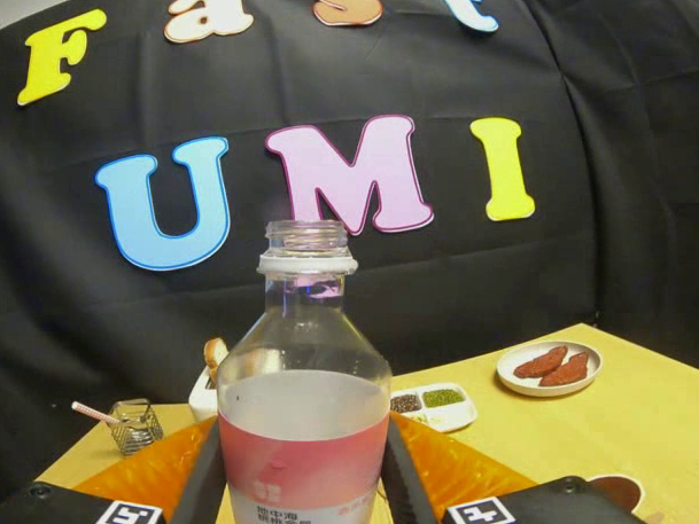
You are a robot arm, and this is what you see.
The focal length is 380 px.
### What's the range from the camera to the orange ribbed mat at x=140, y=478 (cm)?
8.1 cm

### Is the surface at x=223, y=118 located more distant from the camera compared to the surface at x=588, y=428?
yes

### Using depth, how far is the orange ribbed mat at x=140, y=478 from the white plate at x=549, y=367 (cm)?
69.4 cm

